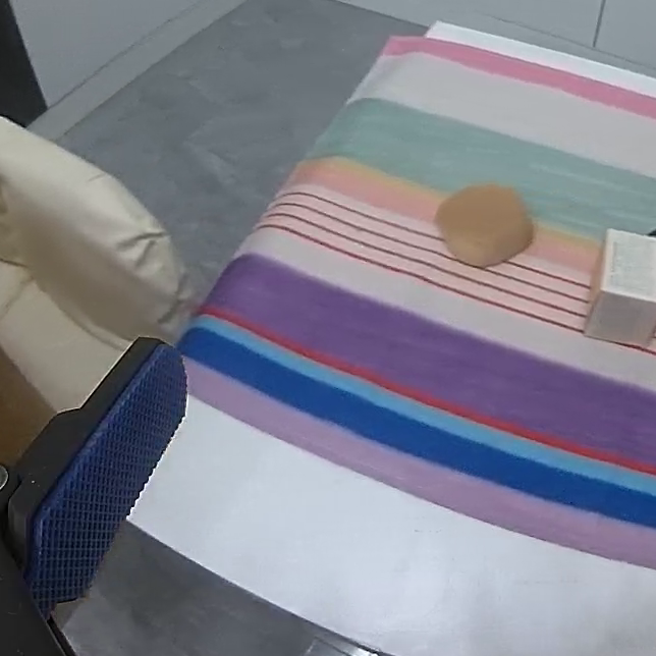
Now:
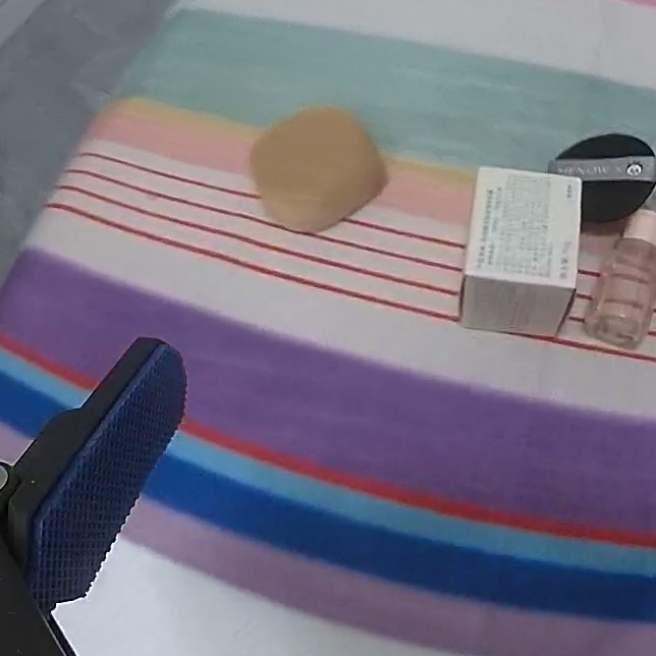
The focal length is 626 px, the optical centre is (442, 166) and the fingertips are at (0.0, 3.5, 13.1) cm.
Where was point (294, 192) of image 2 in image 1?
[473, 238]
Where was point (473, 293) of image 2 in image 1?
[599, 310]
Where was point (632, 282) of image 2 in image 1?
out of view
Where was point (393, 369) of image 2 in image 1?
[541, 359]
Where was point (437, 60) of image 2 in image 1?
[566, 162]
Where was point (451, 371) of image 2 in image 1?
[580, 364]
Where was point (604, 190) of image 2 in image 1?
out of view
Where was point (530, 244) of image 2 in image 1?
[641, 276]
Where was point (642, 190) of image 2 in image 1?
out of view
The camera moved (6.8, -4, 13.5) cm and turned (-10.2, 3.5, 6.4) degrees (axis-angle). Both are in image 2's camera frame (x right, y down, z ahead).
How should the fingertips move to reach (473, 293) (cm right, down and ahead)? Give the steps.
Match in image 1: (599, 310)
Lens distortion: small
Corrected for the turn = (599, 310) rotated by (10.2, -3.5, -6.4) degrees = (564, 180)
Parallax in y = 180 - 293 = -113 px
Pixels from centre = 180 - 166 = 14 px
Depth = (focal length · move down - pixels from centre · move ahead) / parallax = (626 · (-4) - 14 · 13.5) / (-113) = (-2504 - 189) / (-113) = -2693 / (-113) = 23.8 cm
Right of the camera = (x - centre x) · depth / focal length = (473 - 442) · 23.8 / 626 = 1.2 cm
Down from the camera = (y - centre y) · depth / focal length = (293 - 166) · 23.8 / 626 = 4.8 cm
Offset = (right, down, depth) - fingertips = (1.2, 4.8, 23.8) - (0.0, 3.5, 13.1) = (1.2, 1.3, 10.7) cm
Is that point where the fingertips would close? no
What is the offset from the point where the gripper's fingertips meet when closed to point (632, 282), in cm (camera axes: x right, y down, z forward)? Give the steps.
Match in image 1: out of view, so can't triangulate
Depth by eye ≈ 25.9 cm
Right of the camera ≈ 8.2 cm
Down from the camera ≈ 5.0 cm
Offset = (right, down, depth) - fingertips = (8.2, 5.0, 25.9) - (0.0, 3.5, 13.1) = (8.2, 1.5, 12.8) cm
Is that point where the fingertips would close? no
